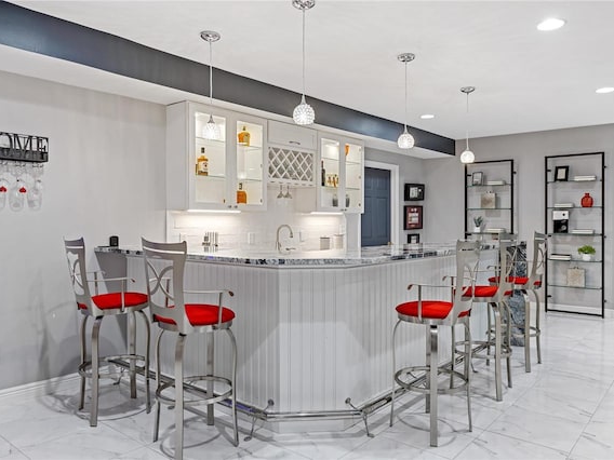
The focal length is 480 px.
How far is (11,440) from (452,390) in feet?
8.63

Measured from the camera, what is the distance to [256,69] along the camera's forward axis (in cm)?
418

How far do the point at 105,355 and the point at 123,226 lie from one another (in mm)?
1089

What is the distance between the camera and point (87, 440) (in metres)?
2.85

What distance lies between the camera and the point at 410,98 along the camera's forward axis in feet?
16.7

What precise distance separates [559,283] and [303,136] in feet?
13.9

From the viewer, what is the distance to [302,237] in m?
5.85

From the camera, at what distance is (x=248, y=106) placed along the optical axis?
4.44 meters

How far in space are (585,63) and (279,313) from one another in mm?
3331

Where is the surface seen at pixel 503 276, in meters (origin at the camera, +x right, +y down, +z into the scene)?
(1.41, 0.34, 3.39)

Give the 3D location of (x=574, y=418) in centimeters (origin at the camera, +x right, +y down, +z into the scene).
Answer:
(175, 123, 307)

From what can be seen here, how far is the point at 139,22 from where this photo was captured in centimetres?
322

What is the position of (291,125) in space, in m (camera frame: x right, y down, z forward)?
(-0.17, -1.13, 5.19)

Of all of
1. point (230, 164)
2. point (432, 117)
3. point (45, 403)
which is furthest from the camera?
point (432, 117)

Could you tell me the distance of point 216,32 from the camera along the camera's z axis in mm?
3388

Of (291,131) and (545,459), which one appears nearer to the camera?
(545,459)

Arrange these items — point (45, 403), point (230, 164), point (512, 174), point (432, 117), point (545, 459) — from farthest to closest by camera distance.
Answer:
point (512, 174), point (432, 117), point (230, 164), point (45, 403), point (545, 459)

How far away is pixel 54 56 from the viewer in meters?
3.17

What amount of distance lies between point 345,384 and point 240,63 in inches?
107

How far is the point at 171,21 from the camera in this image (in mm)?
3203

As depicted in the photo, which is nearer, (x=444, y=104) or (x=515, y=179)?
(x=444, y=104)

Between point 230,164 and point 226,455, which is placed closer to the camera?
point 226,455

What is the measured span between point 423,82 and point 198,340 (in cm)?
308
